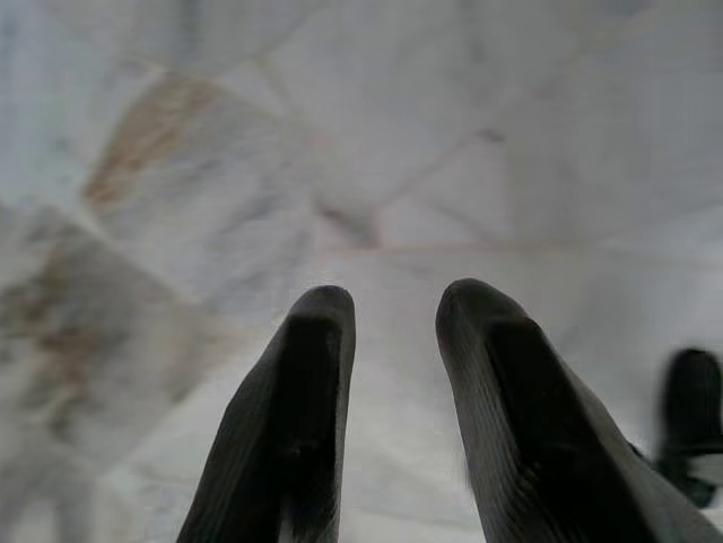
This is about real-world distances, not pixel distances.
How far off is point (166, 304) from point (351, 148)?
0.405 m

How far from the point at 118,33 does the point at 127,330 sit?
526mm

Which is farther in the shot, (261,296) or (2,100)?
(2,100)

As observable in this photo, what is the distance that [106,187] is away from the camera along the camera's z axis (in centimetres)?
79.8

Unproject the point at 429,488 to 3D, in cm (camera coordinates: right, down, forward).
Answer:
(9.2, 30.4, 64.5)

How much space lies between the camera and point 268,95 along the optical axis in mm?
766

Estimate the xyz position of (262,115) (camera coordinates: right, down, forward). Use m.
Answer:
(-0.170, -0.261, 0.763)

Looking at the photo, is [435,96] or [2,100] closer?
[435,96]

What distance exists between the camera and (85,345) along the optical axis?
0.799 m

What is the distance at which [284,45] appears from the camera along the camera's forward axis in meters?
0.772

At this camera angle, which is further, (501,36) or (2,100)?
(2,100)

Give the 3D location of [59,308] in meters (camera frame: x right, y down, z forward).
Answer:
(-0.542, 0.063, 0.810)

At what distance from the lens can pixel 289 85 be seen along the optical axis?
765mm

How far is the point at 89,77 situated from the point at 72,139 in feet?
0.378

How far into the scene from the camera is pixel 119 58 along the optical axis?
80.5 centimetres

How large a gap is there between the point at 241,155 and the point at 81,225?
1.041ft

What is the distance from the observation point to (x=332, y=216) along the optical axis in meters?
0.711

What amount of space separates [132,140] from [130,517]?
64.2 cm

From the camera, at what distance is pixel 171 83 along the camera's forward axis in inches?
30.97

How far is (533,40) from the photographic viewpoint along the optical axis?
2.448 ft

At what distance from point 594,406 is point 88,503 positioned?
960 mm
